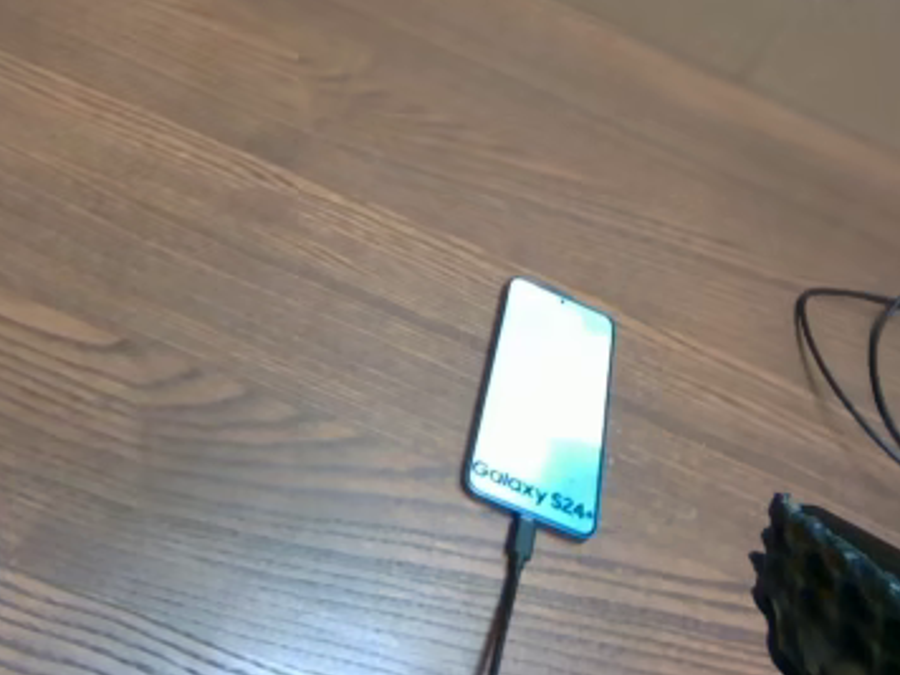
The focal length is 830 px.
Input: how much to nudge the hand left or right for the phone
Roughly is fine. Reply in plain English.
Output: Estimate: 3in right.
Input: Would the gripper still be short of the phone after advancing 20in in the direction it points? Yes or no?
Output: No.
